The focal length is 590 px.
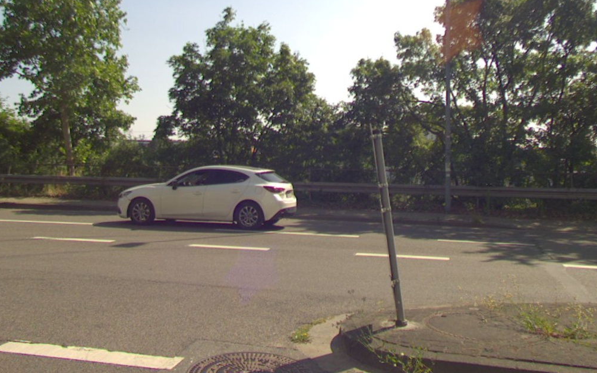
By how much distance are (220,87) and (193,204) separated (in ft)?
28.4

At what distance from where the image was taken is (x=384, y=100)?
20521 mm

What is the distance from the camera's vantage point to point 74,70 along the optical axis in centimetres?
2129

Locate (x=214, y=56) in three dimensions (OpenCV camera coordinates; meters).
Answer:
(-3.15, -4.76, 21.80)

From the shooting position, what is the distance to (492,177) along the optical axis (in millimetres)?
18279

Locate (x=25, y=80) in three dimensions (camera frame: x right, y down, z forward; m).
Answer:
(-11.73, -4.43, 24.83)

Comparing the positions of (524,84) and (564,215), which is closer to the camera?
(564,215)

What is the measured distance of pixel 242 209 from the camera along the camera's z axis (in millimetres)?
13374

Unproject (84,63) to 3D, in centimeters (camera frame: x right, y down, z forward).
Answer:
(-883, -489, 2380)

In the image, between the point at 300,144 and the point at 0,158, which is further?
the point at 0,158

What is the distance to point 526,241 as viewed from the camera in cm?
1239

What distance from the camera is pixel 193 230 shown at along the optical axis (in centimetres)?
1324

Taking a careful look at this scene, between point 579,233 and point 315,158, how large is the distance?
28.4 ft

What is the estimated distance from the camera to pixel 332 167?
19.7 metres

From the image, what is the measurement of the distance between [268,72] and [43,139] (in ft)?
35.5

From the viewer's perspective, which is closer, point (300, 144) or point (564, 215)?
point (564, 215)

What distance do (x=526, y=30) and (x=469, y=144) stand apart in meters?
3.78

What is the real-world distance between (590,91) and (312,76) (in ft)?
29.6

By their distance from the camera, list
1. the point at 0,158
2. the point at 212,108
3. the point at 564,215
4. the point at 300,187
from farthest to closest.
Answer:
the point at 0,158, the point at 212,108, the point at 564,215, the point at 300,187

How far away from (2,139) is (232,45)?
1128 cm

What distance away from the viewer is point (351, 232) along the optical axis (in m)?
13.6

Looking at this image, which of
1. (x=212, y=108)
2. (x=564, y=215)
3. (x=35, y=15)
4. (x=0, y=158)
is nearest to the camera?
(x=564, y=215)

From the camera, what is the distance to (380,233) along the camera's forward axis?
44.4 feet
